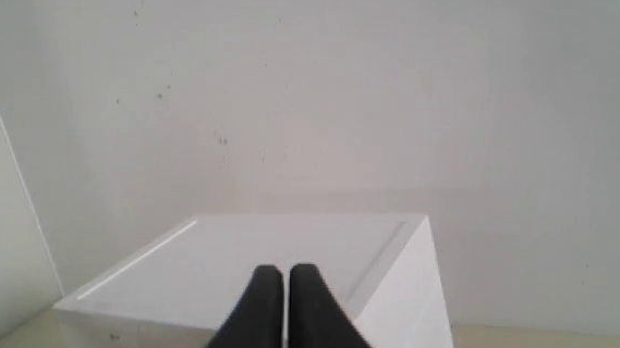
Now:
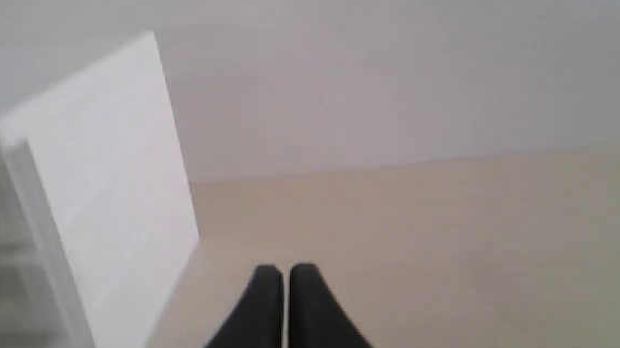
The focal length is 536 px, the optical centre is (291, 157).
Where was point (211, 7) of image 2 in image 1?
[470, 187]
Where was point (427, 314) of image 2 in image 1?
out of view
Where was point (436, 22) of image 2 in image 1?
out of view
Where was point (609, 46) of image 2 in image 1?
out of view
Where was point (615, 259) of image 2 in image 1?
out of view
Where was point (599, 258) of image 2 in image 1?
out of view
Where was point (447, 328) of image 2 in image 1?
out of view
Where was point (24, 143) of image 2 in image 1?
out of view
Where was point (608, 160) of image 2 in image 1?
out of view
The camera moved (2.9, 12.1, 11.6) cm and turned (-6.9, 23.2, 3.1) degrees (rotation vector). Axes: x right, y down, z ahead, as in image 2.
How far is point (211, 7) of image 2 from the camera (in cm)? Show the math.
Match in image 1: (470, 187)
Lens distortion: small
Without the rotation = (470, 187) rotated by (6.9, -23.2, -3.1) degrees = (246, 118)
Shift in y = 118 − 7 = 111 px
Pixels from centre = 118 − 157 = -39 px
Depth = (focal length × move down − pixels from centre × move ahead) / shift = (536 × 12.1 − (-39) × 11.6) / 111 = (6485.6 − (-452.4)) / 111 = 6938 / 111 = 62.5 cm
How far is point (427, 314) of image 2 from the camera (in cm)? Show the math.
Match in image 1: out of view, so can't triangulate
Estimated depth ≈ 43.7 cm
